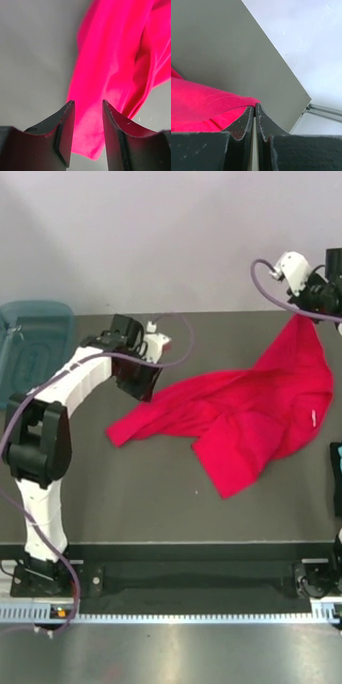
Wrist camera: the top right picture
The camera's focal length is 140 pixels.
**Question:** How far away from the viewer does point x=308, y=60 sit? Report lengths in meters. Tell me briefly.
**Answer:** Point x=308, y=60 lies at roughly 0.365 m from the camera.

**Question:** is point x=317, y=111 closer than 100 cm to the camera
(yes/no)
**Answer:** Yes.

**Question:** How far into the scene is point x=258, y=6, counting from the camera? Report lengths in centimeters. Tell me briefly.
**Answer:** Point x=258, y=6 appears at a camera distance of 33.4 cm.

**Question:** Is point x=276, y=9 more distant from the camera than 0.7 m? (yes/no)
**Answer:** No.

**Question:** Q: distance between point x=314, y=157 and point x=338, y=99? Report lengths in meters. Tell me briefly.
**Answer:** Point x=338, y=99 lies at a distance from point x=314, y=157 of about 0.442 m.

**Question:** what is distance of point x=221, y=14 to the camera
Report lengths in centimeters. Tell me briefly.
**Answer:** The distance from the camera to point x=221, y=14 is 33.1 cm.

